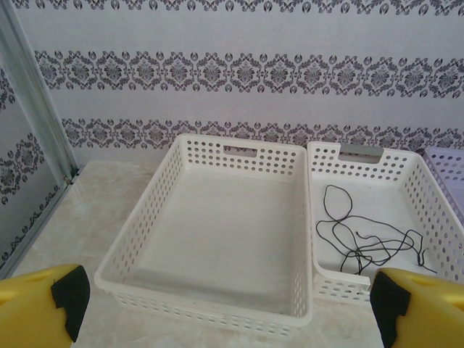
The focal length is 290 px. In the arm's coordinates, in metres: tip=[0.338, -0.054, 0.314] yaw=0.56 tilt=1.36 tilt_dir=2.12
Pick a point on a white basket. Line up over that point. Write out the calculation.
White basket: pixel (212, 246)
Where the gripper would land: below the picture
Gap right in the picture ≈ -0.017 m
Gap up in the picture ≈ 0.241 m
Picture right, in the arm's axes = (cos(yaw), sin(yaw)) = (cos(0.56), sin(0.56)) = (0.847, 0.531)
Picture up, in the arm's axes = (-sin(yaw), cos(yaw)) = (-0.531, 0.847)
Move = gap right × picture right + gap up × picture up = -0.017 × (0.847, 0.531) + 0.241 × (-0.531, 0.847) = (-0.142, 0.195) m
Target = tip + move = (0.338, -0.054) + (-0.142, 0.195) = (0.196, 0.141) m
Length of the move = √((-0.142)² + 0.195²) = 0.241 m
Lined up already (within 0.02 m)? 0.241 ≥ 0.02, so no
